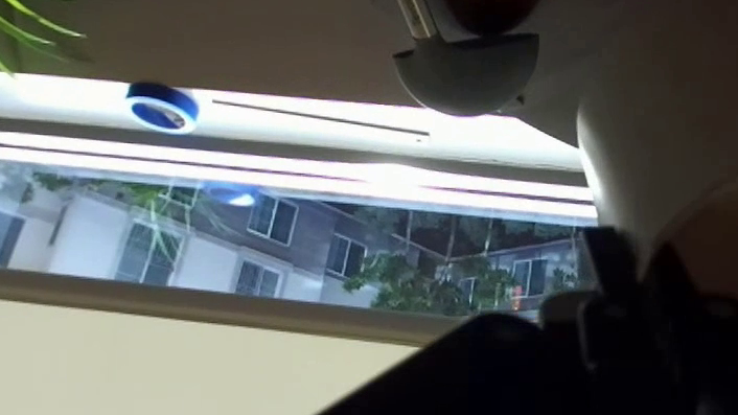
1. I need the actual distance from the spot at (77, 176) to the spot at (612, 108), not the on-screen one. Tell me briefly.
Roughly 1.38 metres in a straight line.
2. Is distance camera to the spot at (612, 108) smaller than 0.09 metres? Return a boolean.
false
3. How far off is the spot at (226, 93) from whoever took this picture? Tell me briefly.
Somewhere near 1.09 metres.
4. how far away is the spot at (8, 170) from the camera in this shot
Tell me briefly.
Somewhere near 1.41 metres.
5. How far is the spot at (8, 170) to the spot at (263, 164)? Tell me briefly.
My estimate is 0.46 metres.
